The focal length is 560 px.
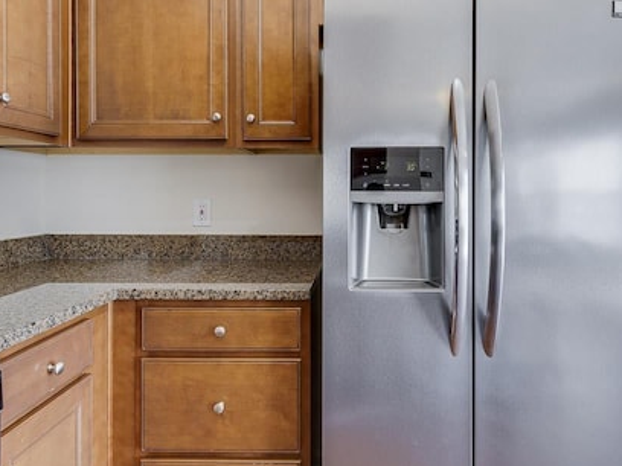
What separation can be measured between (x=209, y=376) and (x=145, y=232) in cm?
83

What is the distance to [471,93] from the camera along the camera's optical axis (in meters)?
1.42

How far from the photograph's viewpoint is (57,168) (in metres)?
2.20

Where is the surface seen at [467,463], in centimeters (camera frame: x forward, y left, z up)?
(148, -40, -59)

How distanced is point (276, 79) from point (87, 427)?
1.19 m

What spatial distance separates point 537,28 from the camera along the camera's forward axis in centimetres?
141

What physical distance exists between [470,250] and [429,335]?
242 mm

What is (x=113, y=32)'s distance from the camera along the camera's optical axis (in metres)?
1.83

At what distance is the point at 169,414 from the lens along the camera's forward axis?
5.19 feet

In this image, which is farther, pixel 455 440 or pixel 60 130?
pixel 60 130

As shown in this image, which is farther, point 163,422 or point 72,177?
point 72,177

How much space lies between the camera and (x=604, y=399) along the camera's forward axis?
4.89 feet

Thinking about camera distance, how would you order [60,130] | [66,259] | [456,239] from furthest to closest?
[66,259], [60,130], [456,239]

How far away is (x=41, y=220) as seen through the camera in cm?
219

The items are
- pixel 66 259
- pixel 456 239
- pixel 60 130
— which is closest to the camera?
pixel 456 239

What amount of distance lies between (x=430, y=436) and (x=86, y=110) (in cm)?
147

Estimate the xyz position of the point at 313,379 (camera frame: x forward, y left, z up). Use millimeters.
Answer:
(1724, -5, -445)

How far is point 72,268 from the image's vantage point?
1940mm

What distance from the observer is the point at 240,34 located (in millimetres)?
1841

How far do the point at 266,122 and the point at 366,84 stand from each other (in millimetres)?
541

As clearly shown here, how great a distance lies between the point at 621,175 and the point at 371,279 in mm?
692

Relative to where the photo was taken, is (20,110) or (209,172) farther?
(209,172)

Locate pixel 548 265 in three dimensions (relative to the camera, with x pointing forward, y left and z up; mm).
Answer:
(1447, -601, -81)
